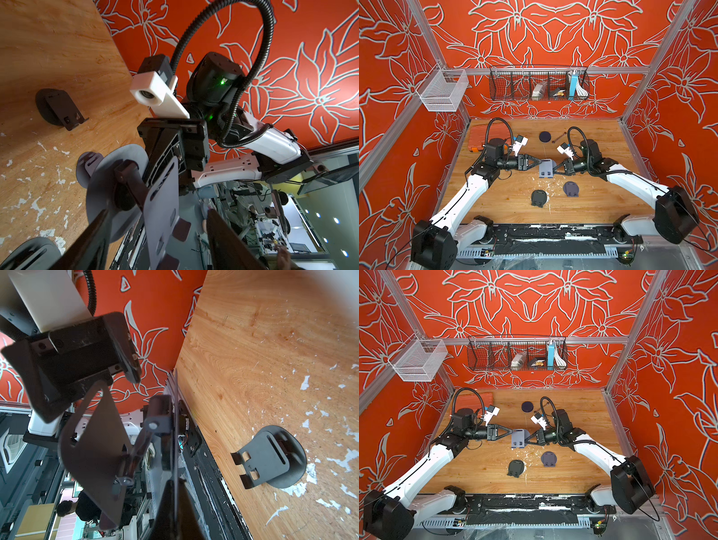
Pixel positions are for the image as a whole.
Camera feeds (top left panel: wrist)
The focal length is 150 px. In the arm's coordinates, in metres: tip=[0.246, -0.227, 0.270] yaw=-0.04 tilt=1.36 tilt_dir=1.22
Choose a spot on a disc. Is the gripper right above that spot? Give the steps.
Disc: at (108, 182)
Where the gripper would land: (2, 248)
Offset right in the image ≈ -0.007 m (measured parallel to the ground, though from here the point appears right of the landing spot)
Offset up in the image ≈ 0.031 m
Image right, in the arm's axes = (cos(yaw), sin(yaw)) = (cos(-0.04), sin(-0.04)) = (0.999, -0.040)
Image up, in the arm's axes = (-sin(yaw), cos(yaw)) = (0.040, 0.999)
Move = offset right × image right + offset up × image up = -0.007 × (0.999, -0.040) + 0.031 × (0.040, 0.999) = (-0.006, 0.031) m
New position = tip + move = (0.246, -0.227) + (-0.006, 0.031) = (0.240, -0.196) m
Length of the move = √((-0.006)² + 0.031²) = 0.032 m
Lined up (within 0.02 m)? 0.032 ≥ 0.02, so no
